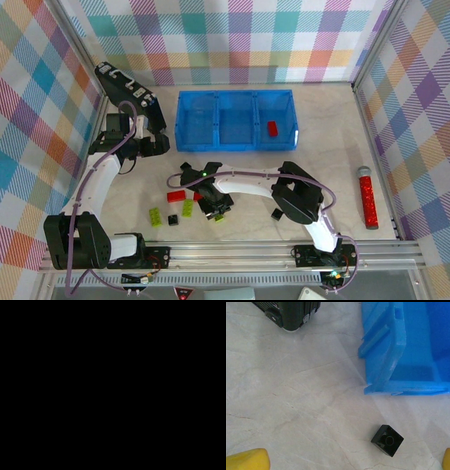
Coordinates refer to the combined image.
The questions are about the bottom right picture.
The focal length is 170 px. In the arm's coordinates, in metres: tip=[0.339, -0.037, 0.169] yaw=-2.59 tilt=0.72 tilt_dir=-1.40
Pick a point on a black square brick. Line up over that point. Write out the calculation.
Black square brick: pixel (387, 440)
Where the gripper would land: (320, 439)
Error right in the image ≈ 0.088 m
Error up in the image ≈ -0.002 m
Image right, in the arm's axes = (cos(yaw), sin(yaw)) = (cos(-2.59), sin(-2.59)) = (-0.852, -0.524)
Image up, in the arm's axes = (-sin(yaw), cos(yaw)) = (0.524, -0.852)
Move = error right * image right + error up * image up = 0.088 * (-0.852, -0.524) + (-0.002) * (0.524, -0.852) = (-0.076, -0.044) m
Target = tip + move = (0.339, -0.037) + (-0.076, -0.044) = (0.263, -0.081) m
Distance to move = sqrt((-0.076)^2 + (-0.044)^2) = 0.088 m
Already lined up (within 0.02 m)? 0.088 >= 0.02, so no
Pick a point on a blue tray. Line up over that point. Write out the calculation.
Blue tray: pixel (392, 344)
Where the gripper would land: (320, 439)
Error right in the image ≈ 0.050 m
Error up in the image ≈ 0.093 m
Image right, in the arm's axes = (cos(yaw), sin(yaw)) = (cos(-2.59), sin(-2.59)) = (-0.852, -0.524)
Image up, in the arm's axes = (-sin(yaw), cos(yaw)) = (0.524, -0.852)
Move = error right * image right + error up * image up = 0.050 * (-0.852, -0.524) + 0.093 * (0.524, -0.852) = (0.006, -0.105) m
Target = tip + move = (0.339, -0.037) + (0.006, -0.105) = (0.345, -0.142) m
Distance to move = sqrt(0.006^2 + (-0.105)^2) = 0.105 m
Already lined up (within 0.02 m)? 0.105 >= 0.02, so no
